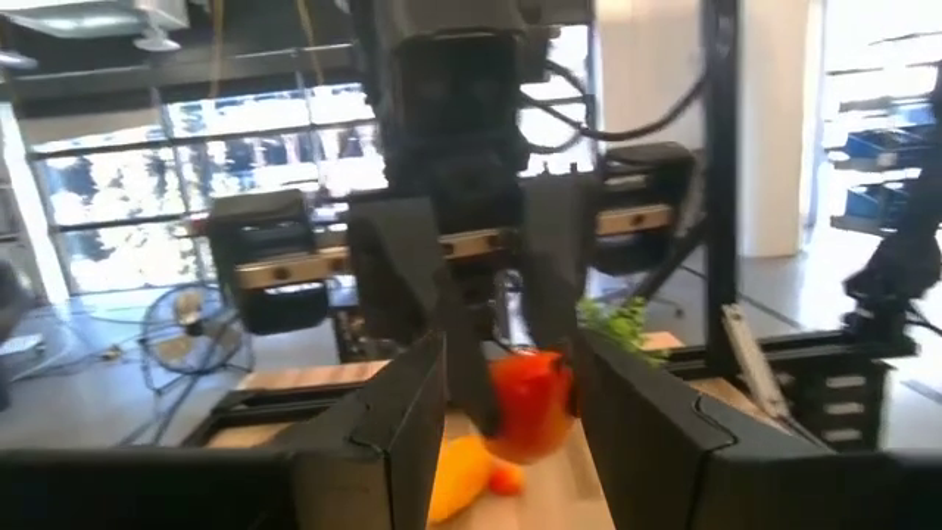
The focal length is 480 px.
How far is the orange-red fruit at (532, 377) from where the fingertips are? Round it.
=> Looks like 1 cm.
